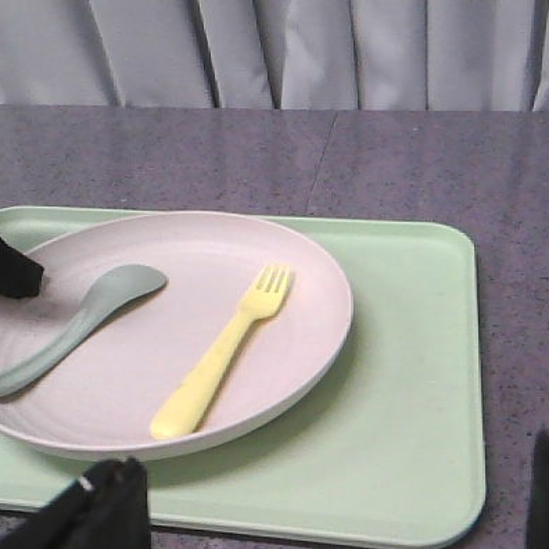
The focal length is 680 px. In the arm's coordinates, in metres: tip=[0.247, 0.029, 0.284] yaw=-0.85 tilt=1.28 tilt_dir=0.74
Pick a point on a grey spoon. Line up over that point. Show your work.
Grey spoon: pixel (75, 326)
Going straight down, the gripper lands: below the image
Error right in the image ~ -0.169 m
Error up in the image ~ 0.261 m
Image right, in the arm's axes = (cos(yaw), sin(yaw)) = (cos(-0.85), sin(-0.85)) = (0.660, -0.751)
Image up, in the arm's axes = (-sin(yaw), cos(yaw)) = (0.751, 0.660)
Move = error right * image right + error up * image up = -0.169 * (0.660, -0.751) + 0.261 * (0.751, 0.660) = (0.084, 0.299) m
New position = tip + move = (0.247, 0.029) + (0.084, 0.299) = (0.331, 0.328) m
Distance to move = sqrt(0.084**2 + 0.299**2) = 0.311 m
Lined up to begin with (within 0.02 m)? 0.311 >= 0.02, so no
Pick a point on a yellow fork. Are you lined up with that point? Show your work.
Yellow fork: pixel (223, 354)
Going straight down, the gripper lands: below the image
Error right in the image ~ -0.072 m
Error up in the image ~ 0.227 m
Image right, in the arm's axes = (cos(yaw), sin(yaw)) = (cos(-0.85), sin(-0.85)) = (0.660, -0.751)
Image up, in the arm's axes = (-sin(yaw), cos(yaw)) = (0.751, 0.660)
Move = error right * image right + error up * image up = -0.072 * (0.660, -0.751) + 0.227 * (0.751, 0.660) = (0.123, 0.204) m
New position = tip + move = (0.247, 0.029) + (0.123, 0.204) = (0.370, 0.233) m
Distance to move = sqrt(0.123**2 + 0.204**2) = 0.238 m
Lined up (within 0.02 m)? 0.238 >= 0.02, so no
